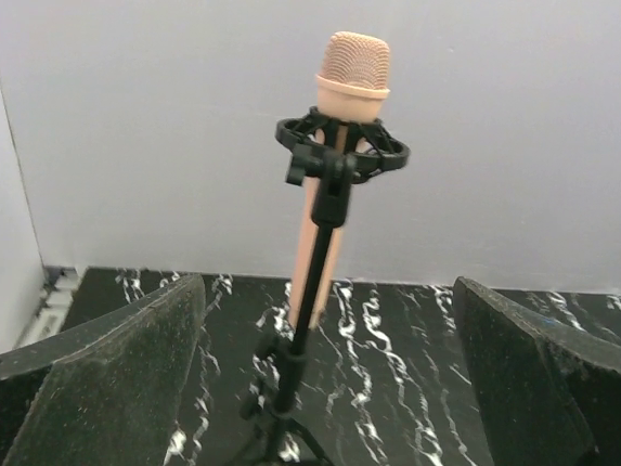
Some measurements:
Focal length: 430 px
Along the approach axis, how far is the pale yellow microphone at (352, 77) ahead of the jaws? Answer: approx. 0.165 m
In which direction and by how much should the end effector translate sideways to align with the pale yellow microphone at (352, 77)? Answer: right by 0.014 m
